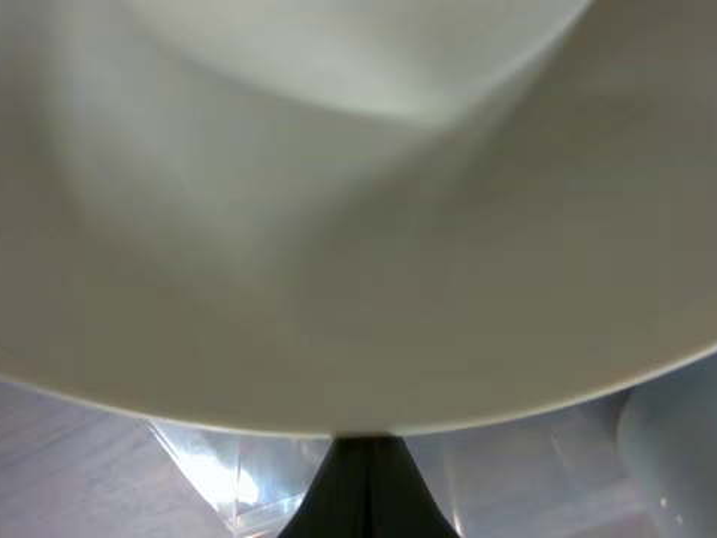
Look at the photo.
The 3D distance between the point at 598,227 and the point at 153,139 comes to 98 mm.
Judging by eye, the point at 286,455 is 172 mm from the camera.
The photo places the point at 153,139 at a depth of 113 mm.
Relative to the camera, the point at 244,209 sits at a depth of 117 mm.
A string stretched from the point at 202,177 to the point at 244,209 would measure 12 mm.
Given the point at 598,227 and the point at 384,35, the farther one from the lens is the point at 384,35.
The distance from the camera to the point at 202,177 is 116 mm.
